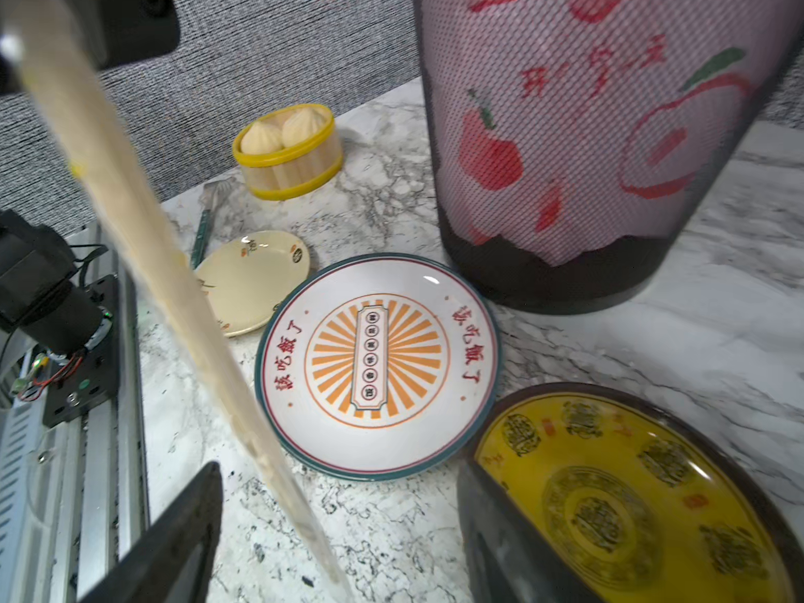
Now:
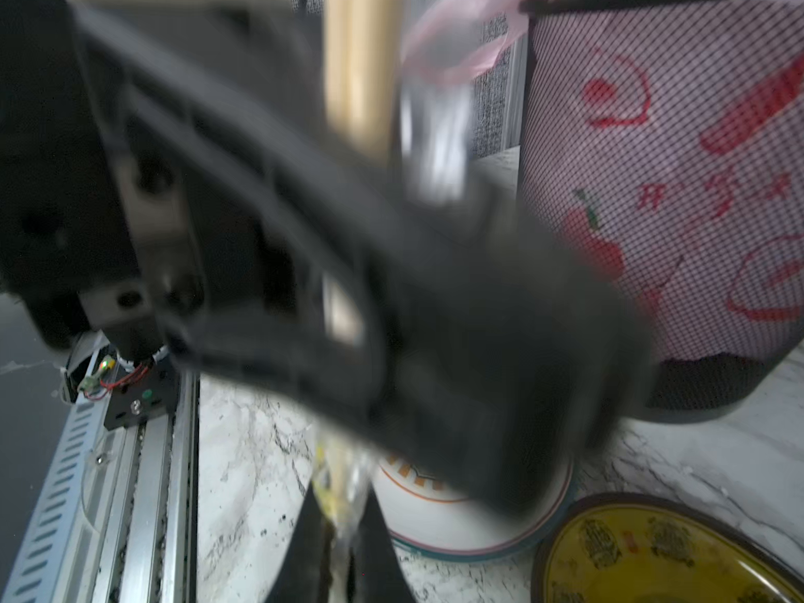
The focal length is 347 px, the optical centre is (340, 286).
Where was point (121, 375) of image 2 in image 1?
[55, 370]
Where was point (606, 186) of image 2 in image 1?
[492, 79]
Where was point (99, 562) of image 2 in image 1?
[53, 554]
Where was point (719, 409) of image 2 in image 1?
[629, 291]
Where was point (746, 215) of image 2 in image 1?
[622, 87]
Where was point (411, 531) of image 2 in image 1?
[352, 462]
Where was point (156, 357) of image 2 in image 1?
[90, 345]
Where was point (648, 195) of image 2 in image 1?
[531, 81]
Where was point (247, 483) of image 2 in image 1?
[195, 449]
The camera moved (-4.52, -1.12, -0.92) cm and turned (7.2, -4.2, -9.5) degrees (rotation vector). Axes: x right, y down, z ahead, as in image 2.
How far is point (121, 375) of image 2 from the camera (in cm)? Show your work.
Same point in image 1: (55, 370)
Lens distortion: small
Corrected for the turn = (55, 370) rotated by (-7.2, 4.2, 9.5) degrees = (75, 366)
Disparity in x = 75 - 121 = -46 px
Pixels from centre = 75 - 340 = -265 px
Depth = (focal length * move right - pixels from centre * move ahead) / disparity = (347 * (-4.52) - (-265) * (-0.92)) / (-46) = (-1568.44 - 243.8) / (-46) = -1812.24 / (-46) = 39.4 cm
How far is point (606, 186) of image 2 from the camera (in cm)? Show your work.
Same point in image 1: (492, 79)
Lens distortion: small, but non-square pixels can throw off triangulation
Depth ~ 20.7 cm
